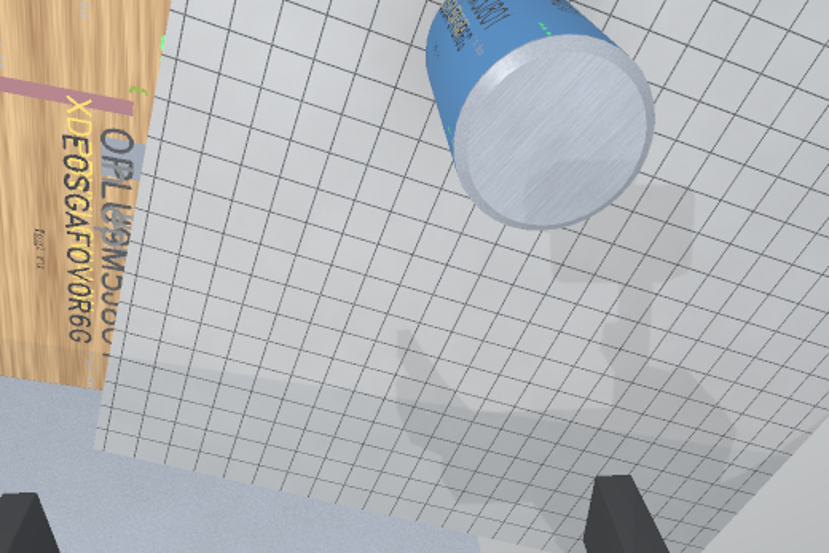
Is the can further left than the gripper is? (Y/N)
N
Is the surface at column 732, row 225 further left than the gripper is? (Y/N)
N
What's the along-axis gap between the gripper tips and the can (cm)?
14.9
